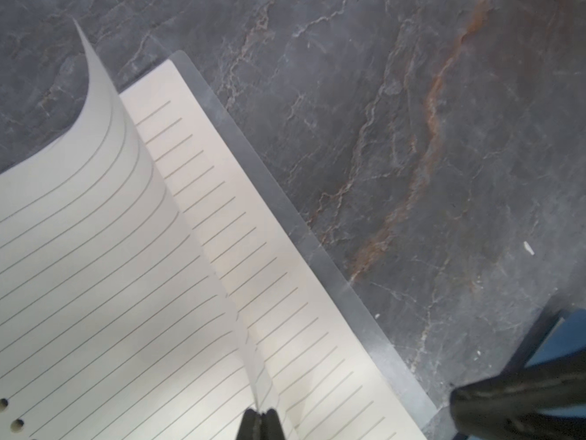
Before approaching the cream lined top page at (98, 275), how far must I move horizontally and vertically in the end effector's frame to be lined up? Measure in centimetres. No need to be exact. It's 7cm to the left and 2cm up in the gripper's frame.
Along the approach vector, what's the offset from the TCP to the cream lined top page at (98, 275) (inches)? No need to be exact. About 2in.
